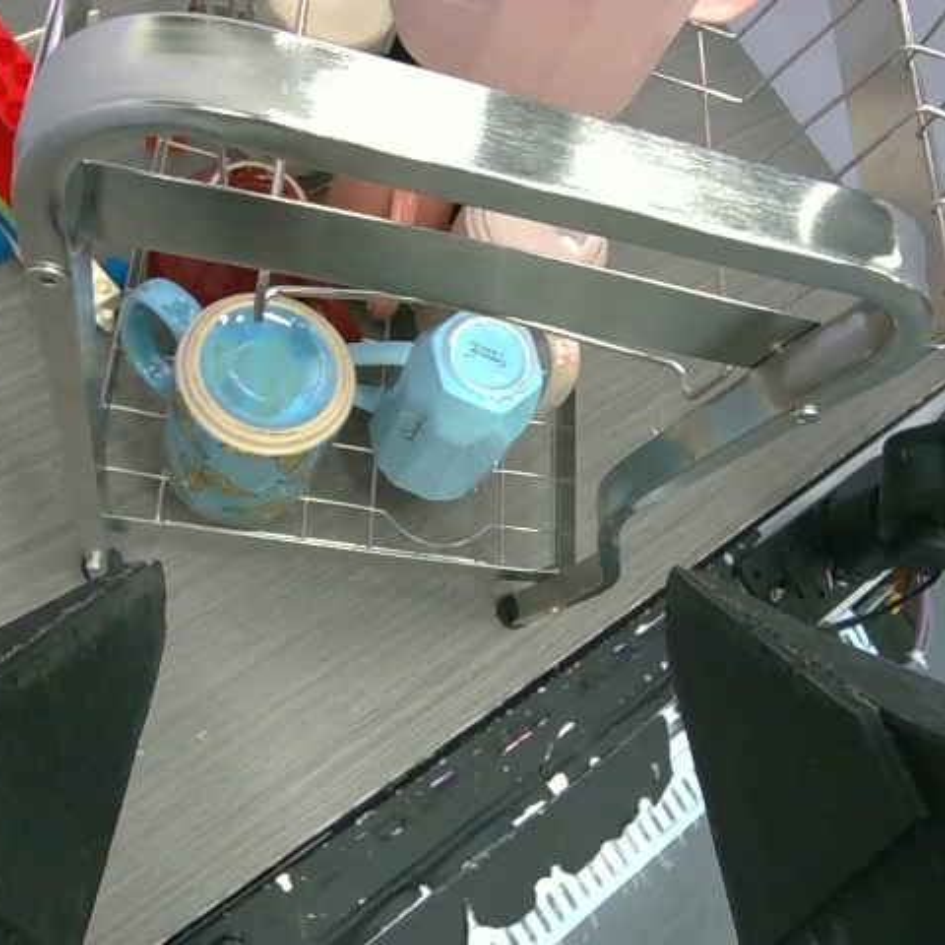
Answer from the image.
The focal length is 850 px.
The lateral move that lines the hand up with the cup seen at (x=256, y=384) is 75 mm to the left.
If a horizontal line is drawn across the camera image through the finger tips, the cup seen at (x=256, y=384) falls above it.
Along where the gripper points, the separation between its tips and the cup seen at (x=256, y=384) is 200 mm.
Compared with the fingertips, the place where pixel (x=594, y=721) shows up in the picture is lower.
